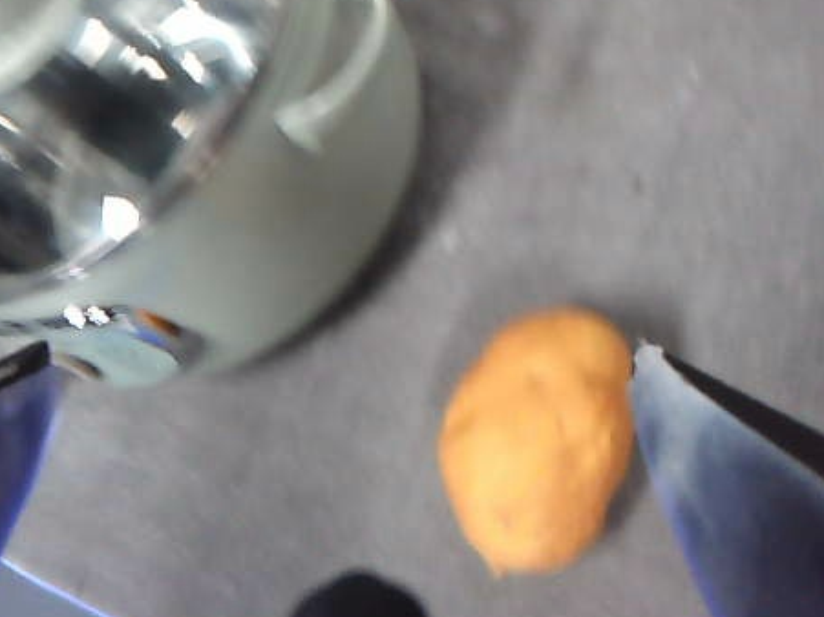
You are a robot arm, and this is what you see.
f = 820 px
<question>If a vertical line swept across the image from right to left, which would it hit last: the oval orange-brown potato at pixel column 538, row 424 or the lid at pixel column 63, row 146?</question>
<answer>the lid</answer>
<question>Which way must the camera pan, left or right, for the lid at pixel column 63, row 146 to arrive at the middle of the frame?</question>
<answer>left</answer>
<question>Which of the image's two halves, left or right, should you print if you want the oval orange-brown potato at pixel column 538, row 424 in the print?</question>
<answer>right</answer>
